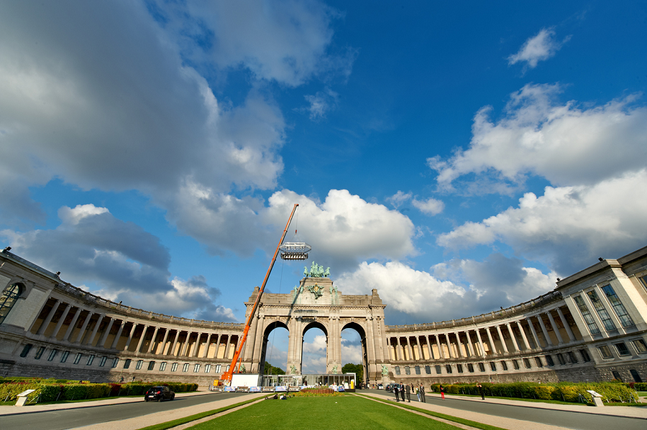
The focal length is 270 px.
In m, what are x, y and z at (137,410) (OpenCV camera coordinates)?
(-14.10, 14.89, 20.25)

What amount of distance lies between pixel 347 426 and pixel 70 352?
60.5 meters

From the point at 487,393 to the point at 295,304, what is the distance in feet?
155

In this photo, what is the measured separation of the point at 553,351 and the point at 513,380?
429 inches

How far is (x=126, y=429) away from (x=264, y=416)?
8541 millimetres

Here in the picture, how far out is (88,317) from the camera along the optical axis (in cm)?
5275

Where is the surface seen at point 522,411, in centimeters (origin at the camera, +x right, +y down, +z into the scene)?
(1493, 1474, 1997)

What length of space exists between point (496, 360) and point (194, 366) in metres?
71.0

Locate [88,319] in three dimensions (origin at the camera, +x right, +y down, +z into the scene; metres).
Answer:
(-46.48, 20.72, 52.69)

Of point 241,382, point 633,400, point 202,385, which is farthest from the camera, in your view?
point 202,385

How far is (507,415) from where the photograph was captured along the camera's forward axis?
18.2 m

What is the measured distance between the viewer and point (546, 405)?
2223 centimetres

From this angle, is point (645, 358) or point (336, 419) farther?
point (645, 358)

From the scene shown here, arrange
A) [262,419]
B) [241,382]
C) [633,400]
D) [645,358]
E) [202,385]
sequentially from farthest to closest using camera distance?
[202,385]
[241,382]
[645,358]
[633,400]
[262,419]

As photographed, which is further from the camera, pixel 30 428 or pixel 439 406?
pixel 439 406

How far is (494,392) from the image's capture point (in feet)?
123

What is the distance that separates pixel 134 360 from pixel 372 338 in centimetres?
5654

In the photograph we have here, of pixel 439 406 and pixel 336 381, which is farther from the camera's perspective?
pixel 336 381

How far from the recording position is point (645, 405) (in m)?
20.2

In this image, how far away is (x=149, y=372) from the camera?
60.8m

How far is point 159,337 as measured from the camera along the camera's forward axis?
2741 inches

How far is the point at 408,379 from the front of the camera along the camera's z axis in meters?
68.6

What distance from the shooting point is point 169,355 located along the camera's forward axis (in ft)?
215
